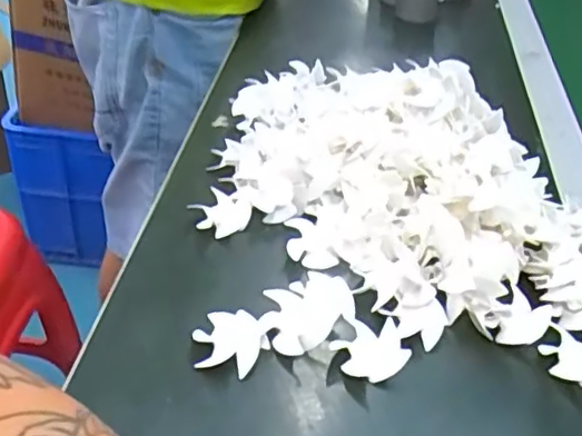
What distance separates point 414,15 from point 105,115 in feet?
1.198

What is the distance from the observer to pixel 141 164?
0.802m

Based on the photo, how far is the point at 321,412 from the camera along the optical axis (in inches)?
14.20

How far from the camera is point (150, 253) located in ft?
1.493

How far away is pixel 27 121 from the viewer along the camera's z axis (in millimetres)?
1249

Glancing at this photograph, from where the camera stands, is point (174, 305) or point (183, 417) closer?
point (183, 417)

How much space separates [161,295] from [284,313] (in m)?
0.083

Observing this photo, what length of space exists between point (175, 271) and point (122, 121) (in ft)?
1.290

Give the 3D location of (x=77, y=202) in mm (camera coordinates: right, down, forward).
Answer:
(-435, -31, 1384)

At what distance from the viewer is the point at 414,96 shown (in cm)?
50.2

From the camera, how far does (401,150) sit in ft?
1.544

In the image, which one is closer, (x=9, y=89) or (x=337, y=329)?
(x=337, y=329)

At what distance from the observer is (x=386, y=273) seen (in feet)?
1.376

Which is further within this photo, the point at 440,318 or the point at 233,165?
the point at 233,165

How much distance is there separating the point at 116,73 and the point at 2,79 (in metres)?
0.791

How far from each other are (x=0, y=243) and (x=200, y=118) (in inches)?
16.11

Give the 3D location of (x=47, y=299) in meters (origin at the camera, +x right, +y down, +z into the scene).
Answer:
(-0.304, 0.102, 0.849)

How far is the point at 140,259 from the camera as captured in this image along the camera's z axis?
0.451 meters

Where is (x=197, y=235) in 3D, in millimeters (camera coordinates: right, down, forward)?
(-64, 12, 464)

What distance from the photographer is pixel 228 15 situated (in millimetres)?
700

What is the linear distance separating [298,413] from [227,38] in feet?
1.480

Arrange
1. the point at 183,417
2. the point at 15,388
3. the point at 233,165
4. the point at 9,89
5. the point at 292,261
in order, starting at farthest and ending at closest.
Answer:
1. the point at 9,89
2. the point at 233,165
3. the point at 292,261
4. the point at 183,417
5. the point at 15,388

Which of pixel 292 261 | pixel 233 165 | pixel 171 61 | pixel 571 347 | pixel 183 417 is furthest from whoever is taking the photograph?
pixel 171 61
